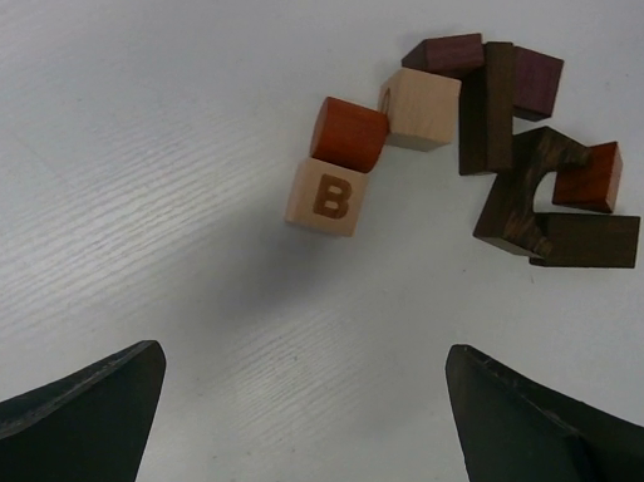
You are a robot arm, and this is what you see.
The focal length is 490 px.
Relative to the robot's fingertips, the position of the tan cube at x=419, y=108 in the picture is higher.
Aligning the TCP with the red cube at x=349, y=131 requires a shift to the right.
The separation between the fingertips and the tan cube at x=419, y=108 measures 13.6 centimetres.
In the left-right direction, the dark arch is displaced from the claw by 10.6 centimetres to the right.
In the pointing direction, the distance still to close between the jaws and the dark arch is 11.1 centimetres.
